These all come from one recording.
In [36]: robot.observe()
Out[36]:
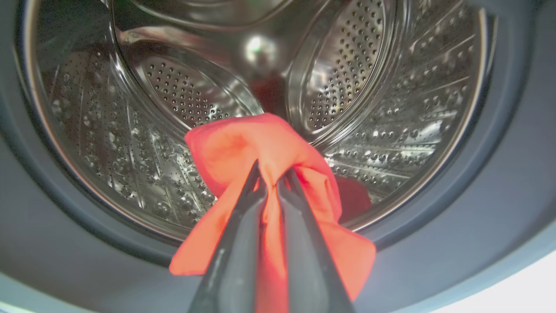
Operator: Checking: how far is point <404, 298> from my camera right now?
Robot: approximately 17.5 cm
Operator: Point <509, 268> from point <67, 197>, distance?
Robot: approximately 29.7 cm
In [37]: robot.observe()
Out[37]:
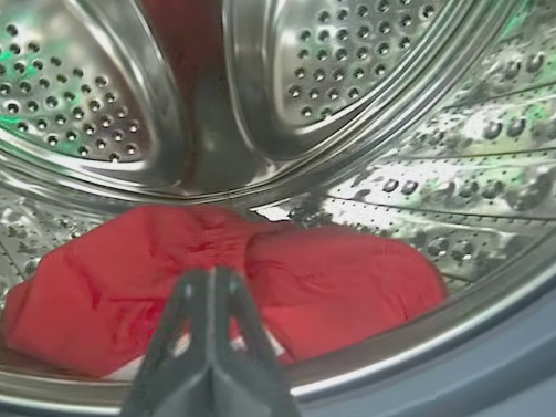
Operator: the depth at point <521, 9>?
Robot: approximately 39.5 cm
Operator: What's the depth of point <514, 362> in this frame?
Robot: approximately 16.7 cm
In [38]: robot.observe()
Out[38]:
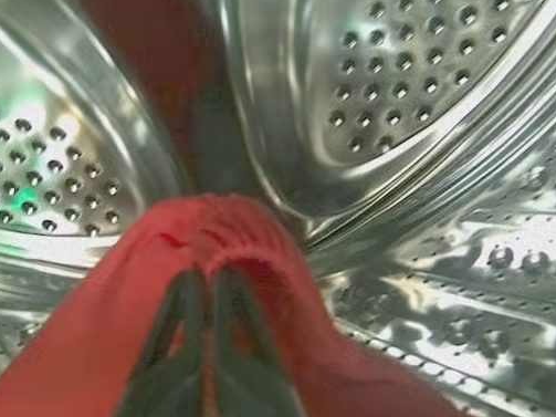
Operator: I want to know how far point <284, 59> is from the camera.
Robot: approximately 30.4 cm
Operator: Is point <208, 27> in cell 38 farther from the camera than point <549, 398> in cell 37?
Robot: yes
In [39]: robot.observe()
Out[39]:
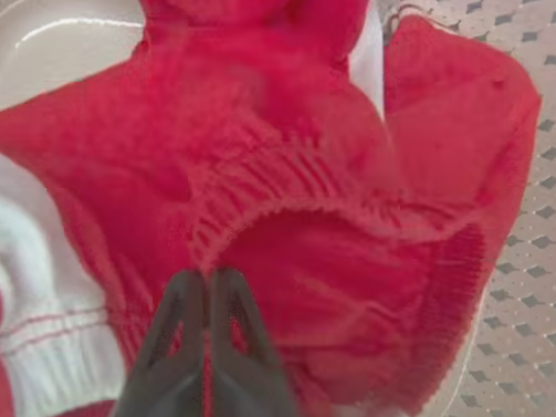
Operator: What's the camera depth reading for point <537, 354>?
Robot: approximately 23.6 cm
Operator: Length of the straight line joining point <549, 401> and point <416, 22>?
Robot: approximately 16.2 cm
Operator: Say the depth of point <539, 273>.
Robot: approximately 24.8 cm
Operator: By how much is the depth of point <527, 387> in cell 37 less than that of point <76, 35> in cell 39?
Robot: 9.3 cm
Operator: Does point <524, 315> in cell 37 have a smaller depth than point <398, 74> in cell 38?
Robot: yes
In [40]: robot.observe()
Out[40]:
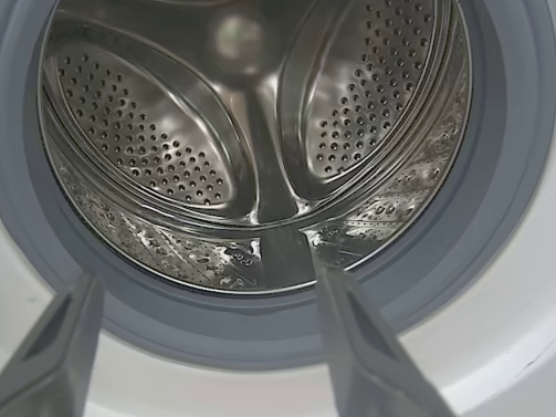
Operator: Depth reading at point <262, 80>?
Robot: approximately 70.2 cm
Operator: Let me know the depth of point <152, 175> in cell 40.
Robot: approximately 75.3 cm
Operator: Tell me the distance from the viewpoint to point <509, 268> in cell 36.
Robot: approximately 12.5 cm
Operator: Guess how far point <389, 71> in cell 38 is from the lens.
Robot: approximately 32.1 cm
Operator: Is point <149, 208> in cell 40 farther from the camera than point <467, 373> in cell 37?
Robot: yes
